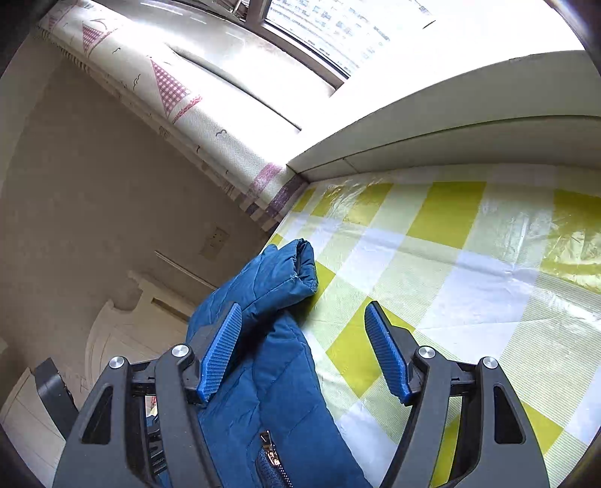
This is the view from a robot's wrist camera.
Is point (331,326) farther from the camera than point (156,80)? No
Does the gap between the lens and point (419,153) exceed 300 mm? No
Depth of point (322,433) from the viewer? About 101 mm
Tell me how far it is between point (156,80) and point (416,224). About 531 mm
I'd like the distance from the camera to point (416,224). About 165 mm
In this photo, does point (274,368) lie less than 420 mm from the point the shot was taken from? Yes
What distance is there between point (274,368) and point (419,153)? About 226 mm
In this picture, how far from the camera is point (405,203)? About 190 mm
